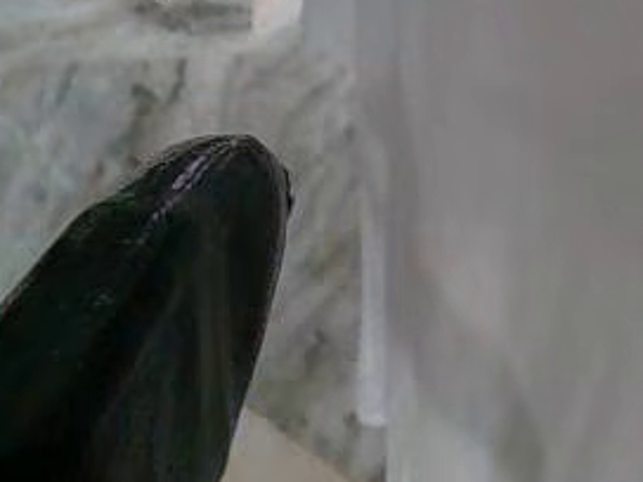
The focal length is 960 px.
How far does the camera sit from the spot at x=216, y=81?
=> 126.0 centimetres from the camera.
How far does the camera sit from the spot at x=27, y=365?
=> 6.6 centimetres from the camera.
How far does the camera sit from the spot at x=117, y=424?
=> 6.7 centimetres from the camera.
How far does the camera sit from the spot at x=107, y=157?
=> 120.0 centimetres from the camera.
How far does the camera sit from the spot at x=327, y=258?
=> 105.8 centimetres from the camera.
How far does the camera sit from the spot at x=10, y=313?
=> 7.5 centimetres from the camera.
